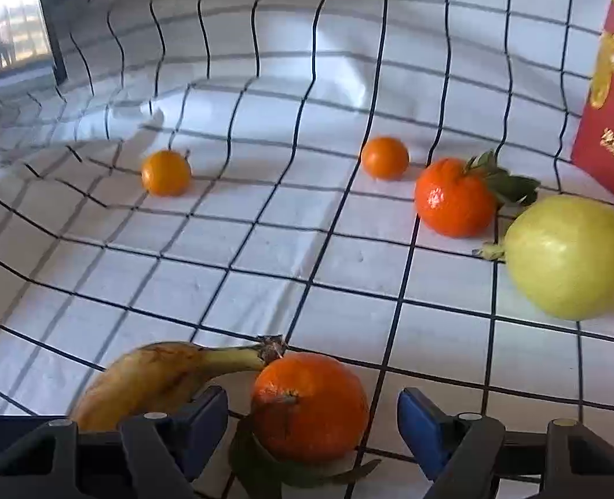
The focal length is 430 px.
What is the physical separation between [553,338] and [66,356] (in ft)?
0.84

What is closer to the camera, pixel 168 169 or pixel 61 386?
pixel 61 386

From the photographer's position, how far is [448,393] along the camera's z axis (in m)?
0.17

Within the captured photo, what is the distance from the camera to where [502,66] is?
0.27 metres

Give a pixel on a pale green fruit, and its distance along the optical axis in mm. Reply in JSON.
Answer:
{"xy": [566, 256], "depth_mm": 161}

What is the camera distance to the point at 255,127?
0.30 metres

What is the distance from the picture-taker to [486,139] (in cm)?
27.7

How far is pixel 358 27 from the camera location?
27.3cm

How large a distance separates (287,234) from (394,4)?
20.1 cm

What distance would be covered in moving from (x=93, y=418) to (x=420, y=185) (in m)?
0.20

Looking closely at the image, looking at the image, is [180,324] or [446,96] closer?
[180,324]

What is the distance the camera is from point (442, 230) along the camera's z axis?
22.7 centimetres

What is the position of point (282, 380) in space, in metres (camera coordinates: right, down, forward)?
(-0.009, 0.046, 0.148)

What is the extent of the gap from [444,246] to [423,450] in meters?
0.15

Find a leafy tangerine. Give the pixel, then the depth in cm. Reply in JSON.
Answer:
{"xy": [453, 198], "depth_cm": 21.5}

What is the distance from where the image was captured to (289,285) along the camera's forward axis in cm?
22.4

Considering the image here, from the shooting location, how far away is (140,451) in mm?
71

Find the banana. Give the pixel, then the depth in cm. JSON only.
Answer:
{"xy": [154, 377], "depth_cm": 15.8}

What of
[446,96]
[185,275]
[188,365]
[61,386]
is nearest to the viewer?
[188,365]

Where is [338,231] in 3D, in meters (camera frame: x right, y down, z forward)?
(0.018, -0.011, 0.249)
